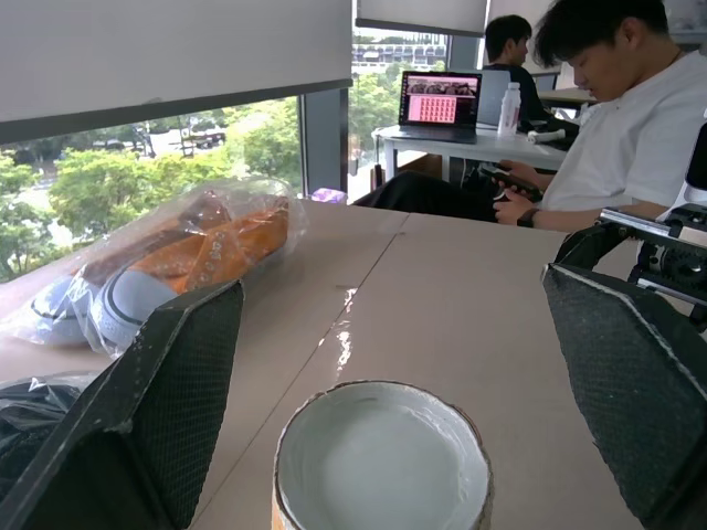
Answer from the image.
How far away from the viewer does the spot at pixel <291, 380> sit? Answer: 36.2 cm.
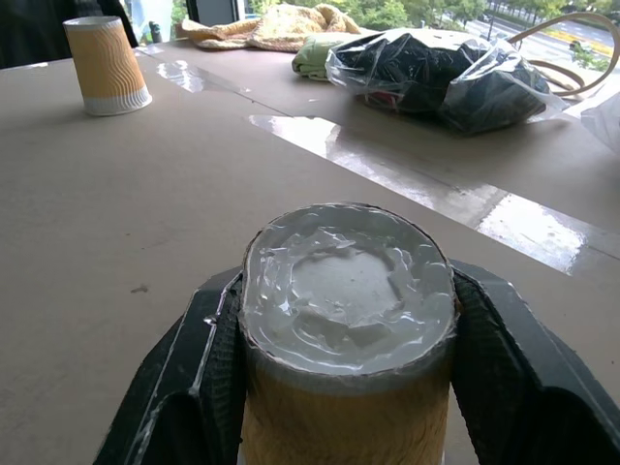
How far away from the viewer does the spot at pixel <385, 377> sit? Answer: 7.0 cm.
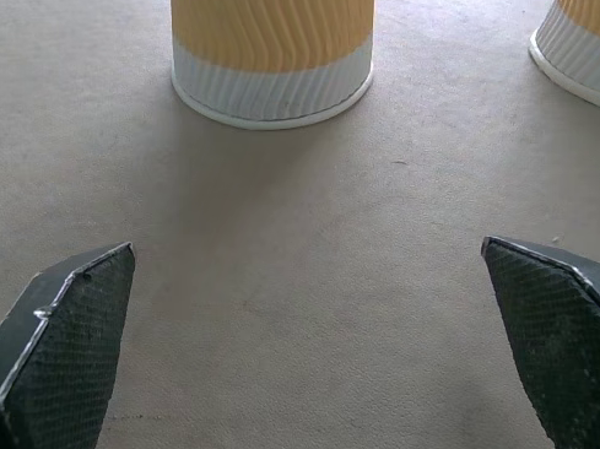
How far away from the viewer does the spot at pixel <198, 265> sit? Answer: 12.0 cm.
